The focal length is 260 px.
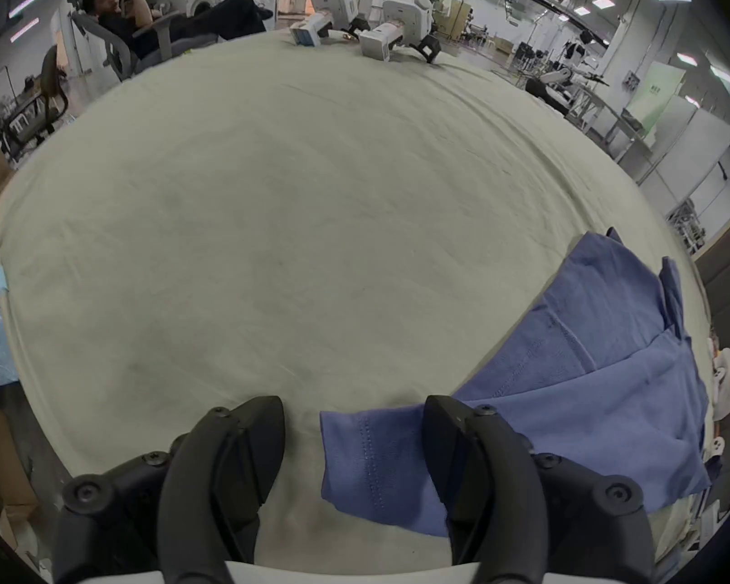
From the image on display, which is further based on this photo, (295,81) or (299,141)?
(295,81)

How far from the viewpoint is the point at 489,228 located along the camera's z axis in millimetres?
184

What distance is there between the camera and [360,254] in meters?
0.15

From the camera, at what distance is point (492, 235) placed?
0.596 ft

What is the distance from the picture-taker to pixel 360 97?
0.26m

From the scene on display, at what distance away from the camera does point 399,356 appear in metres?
0.13

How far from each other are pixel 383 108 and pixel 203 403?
0.32 m

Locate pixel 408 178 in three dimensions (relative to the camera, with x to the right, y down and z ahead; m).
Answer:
(0.035, -0.090, 0.190)

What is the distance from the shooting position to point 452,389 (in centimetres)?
12.4

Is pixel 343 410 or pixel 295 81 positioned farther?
pixel 295 81

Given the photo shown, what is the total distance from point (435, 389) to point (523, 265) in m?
0.12

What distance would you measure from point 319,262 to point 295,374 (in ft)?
0.20

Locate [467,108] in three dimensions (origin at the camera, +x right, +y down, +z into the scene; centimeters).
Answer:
(16.8, -29.4, 32.4)

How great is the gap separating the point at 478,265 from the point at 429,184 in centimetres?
7.9

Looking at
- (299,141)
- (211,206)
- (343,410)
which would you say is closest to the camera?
(343,410)

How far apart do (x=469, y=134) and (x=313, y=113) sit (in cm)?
19.1

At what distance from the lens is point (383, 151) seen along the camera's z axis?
203 mm

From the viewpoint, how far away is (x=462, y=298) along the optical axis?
0.15m

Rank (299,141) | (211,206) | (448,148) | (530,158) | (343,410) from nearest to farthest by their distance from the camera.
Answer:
(343,410), (211,206), (299,141), (448,148), (530,158)

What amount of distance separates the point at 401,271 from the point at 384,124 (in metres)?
0.18

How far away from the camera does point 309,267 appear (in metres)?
0.14

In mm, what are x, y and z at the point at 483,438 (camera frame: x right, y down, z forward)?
(39, 47, 69)

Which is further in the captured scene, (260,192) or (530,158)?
(530,158)
